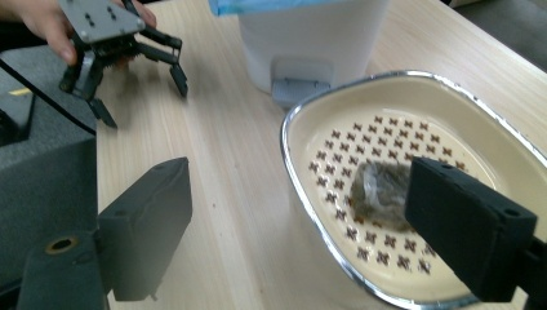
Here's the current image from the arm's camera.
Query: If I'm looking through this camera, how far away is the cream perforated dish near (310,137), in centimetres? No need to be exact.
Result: 20 cm.
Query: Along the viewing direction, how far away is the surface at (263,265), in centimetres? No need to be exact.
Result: 25 cm.
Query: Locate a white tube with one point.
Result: I can't tell, because I don't see any white tube.
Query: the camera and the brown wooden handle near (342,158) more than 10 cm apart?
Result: I can't tell, because I don't see any brown wooden handle.
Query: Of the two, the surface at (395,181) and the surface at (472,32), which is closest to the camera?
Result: The surface at (395,181).
